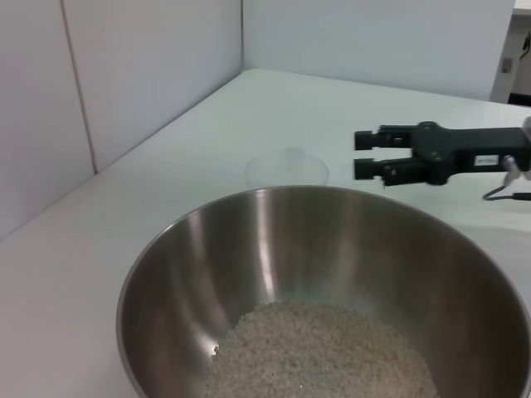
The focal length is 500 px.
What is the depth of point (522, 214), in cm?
49.7
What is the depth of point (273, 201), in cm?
37.0
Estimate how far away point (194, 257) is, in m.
0.336
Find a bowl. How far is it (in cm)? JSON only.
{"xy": [360, 252], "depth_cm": 37.6}
